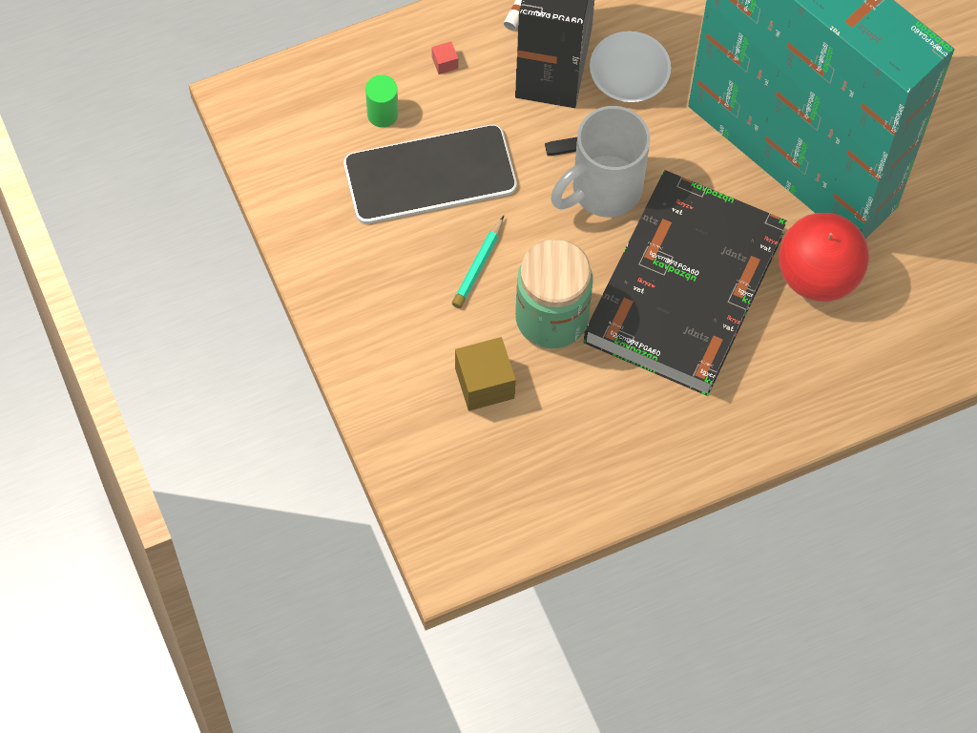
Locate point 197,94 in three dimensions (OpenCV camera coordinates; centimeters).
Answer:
(-28.3, -26.6, 243.6)

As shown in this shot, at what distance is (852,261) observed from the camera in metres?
2.297

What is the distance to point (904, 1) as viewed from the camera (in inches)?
97.90

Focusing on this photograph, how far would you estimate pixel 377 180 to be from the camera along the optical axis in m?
2.391

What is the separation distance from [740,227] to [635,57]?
220 mm

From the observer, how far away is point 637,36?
245.1 cm

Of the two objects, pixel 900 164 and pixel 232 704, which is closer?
pixel 900 164

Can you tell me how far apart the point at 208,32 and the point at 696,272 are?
140.9 centimetres

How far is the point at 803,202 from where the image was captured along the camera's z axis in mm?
2394

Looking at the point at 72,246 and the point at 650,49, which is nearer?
the point at 650,49

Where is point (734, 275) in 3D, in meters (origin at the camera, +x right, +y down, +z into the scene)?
(0.230, -0.085, 2.333)

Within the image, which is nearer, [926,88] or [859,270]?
[926,88]

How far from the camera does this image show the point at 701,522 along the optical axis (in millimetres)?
3270

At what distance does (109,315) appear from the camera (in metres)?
3.377

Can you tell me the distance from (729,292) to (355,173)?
37.7cm

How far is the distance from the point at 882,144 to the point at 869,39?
0.115 metres

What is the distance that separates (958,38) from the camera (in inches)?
97.26
